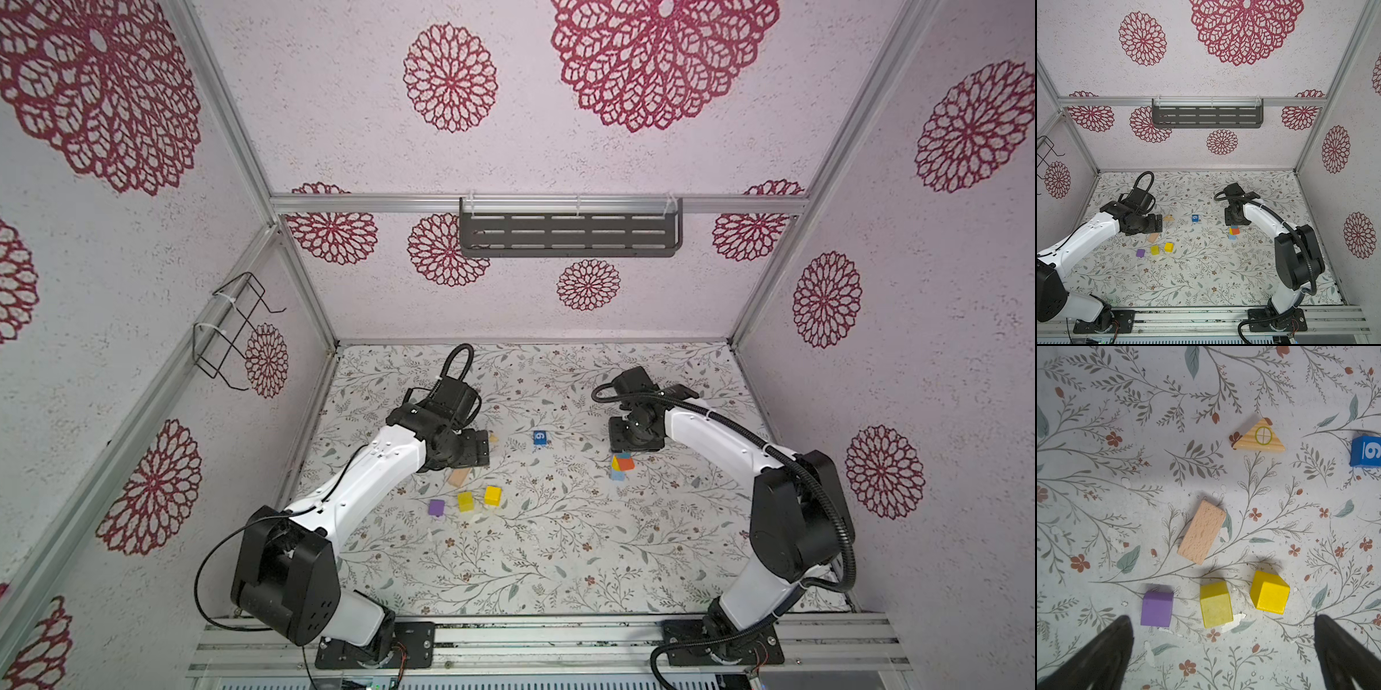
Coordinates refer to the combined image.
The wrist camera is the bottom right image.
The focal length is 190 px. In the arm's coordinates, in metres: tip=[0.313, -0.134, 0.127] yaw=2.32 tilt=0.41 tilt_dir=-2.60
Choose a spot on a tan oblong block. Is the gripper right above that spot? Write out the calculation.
Tan oblong block: pixel (1202, 531)
Spot straight below the gripper: (1214, 556)
Gap right in the image ≈ -0.013 m
Gap up in the image ≈ 0.029 m
Image right, in the arm's axes = (cos(yaw), sin(yaw)) = (cos(2.32), sin(2.32)) = (-0.681, 0.732)
Image up, in the arm's axes = (-sin(yaw), cos(yaw)) = (-0.732, -0.681)
Move = gap right · image right + gap up · image up = -0.013 · (-0.681, 0.732) + 0.029 · (-0.732, -0.681) = (-0.012, -0.029) m
New position = tip + move = (0.313, -0.134) + (-0.012, -0.029) = (0.301, -0.163) m
Length of the move = √((-0.012)² + (-0.029)²) = 0.031 m
Lined up (within 0.02 m)? 0.031 ≥ 0.02, so no
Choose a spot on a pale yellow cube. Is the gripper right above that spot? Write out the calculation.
Pale yellow cube: pixel (1216, 604)
Spot straight below the gripper: (1214, 556)
Gap right in the image ≈ 0.001 m
Gap up in the image ≈ -0.039 m
Image right, in the arm's axes = (cos(yaw), sin(yaw)) = (cos(2.32), sin(2.32)) = (-0.681, 0.732)
Image up, in the arm's axes = (-sin(yaw), cos(yaw)) = (-0.732, -0.681)
Move = gap right · image right + gap up · image up = 0.001 · (-0.681, 0.732) + (-0.039) · (-0.732, -0.681) = (0.028, 0.027) m
New position = tip + move = (0.313, -0.134) + (0.028, 0.027) = (0.341, -0.107) m
Length of the move = √(0.028² + 0.027²) = 0.039 m
Lined up (within 0.02 m)? 0.039 ≥ 0.02, so no
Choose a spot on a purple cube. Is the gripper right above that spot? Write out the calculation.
Purple cube: pixel (1157, 609)
Spot straight below the gripper: (1214, 556)
Gap right in the image ≈ -0.061 m
Gap up in the image ≈ -0.047 m
Image right, in the arm's axes = (cos(yaw), sin(yaw)) = (cos(2.32), sin(2.32)) = (-0.681, 0.732)
Image up, in the arm's axes = (-sin(yaw), cos(yaw)) = (-0.732, -0.681)
Move = gap right · image right + gap up · image up = -0.061 · (-0.681, 0.732) + (-0.047) · (-0.732, -0.681) = (0.076, -0.013) m
New position = tip + move = (0.313, -0.134) + (0.076, -0.013) = (0.389, -0.147) m
Length of the move = √(0.076² + (-0.013)²) = 0.077 m
Lined up (within 0.02 m)? 0.077 ≥ 0.02, so no
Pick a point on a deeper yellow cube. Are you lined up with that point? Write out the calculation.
Deeper yellow cube: pixel (1269, 593)
Spot straight below the gripper: (1214, 556)
Gap right in the image ≈ 0.056 m
Gap up in the image ≈ -0.030 m
Image right, in the arm's axes = (cos(yaw), sin(yaw)) = (cos(2.32), sin(2.32)) = (-0.681, 0.732)
Image up, in the arm's axes = (-sin(yaw), cos(yaw)) = (-0.732, -0.681)
Move = gap right · image right + gap up · image up = 0.056 · (-0.681, 0.732) + (-0.030) · (-0.732, -0.681) = (-0.016, 0.061) m
New position = tip + move = (0.313, -0.134) + (-0.016, 0.061) = (0.297, -0.073) m
Length of the move = √((-0.016)² + 0.061²) = 0.063 m
Lined up (within 0.02 m)? 0.063 ≥ 0.02, so no
